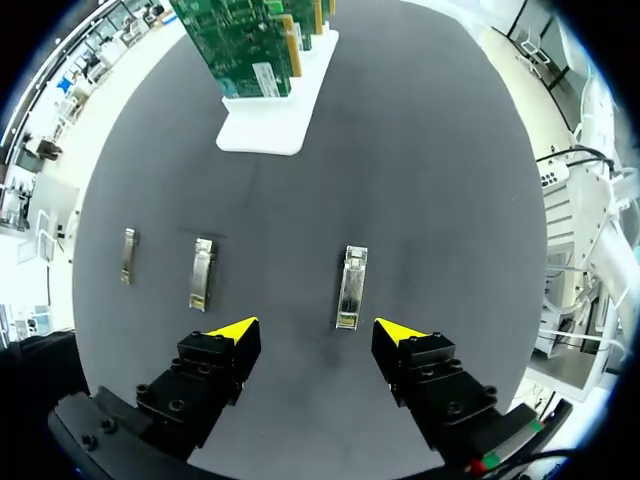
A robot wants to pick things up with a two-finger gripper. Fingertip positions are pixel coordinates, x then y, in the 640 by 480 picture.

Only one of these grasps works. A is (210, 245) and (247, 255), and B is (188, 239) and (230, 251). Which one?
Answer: B

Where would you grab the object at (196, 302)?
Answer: [[180, 253], [235, 261]]

